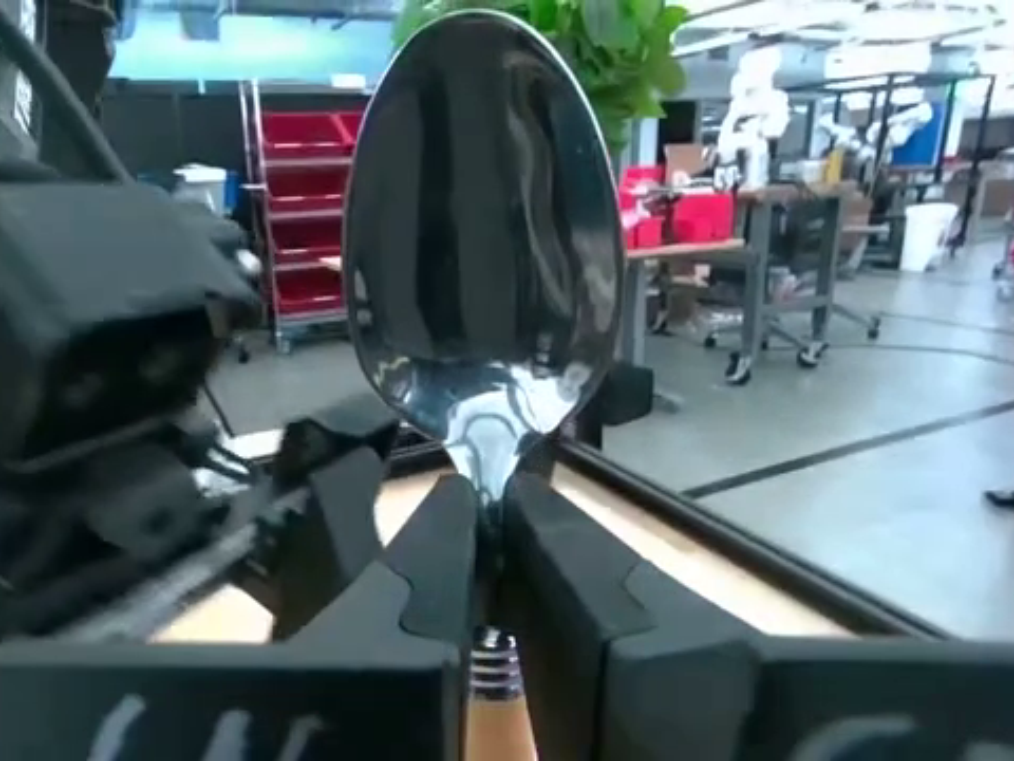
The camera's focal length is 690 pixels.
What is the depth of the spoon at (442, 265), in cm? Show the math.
Real size: about 4.6 cm
Endpoints: (344, 259), (622, 276)
Size in the image = sqrt((622 - 344)^2 + (276 - 259)^2) = 279 px
Depth = focal length * real size / size in the image = 690 * 4.6 / 279 = 11.4 cm
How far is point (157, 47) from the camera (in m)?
4.12
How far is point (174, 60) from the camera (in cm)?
414.8
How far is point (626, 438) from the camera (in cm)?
280.7
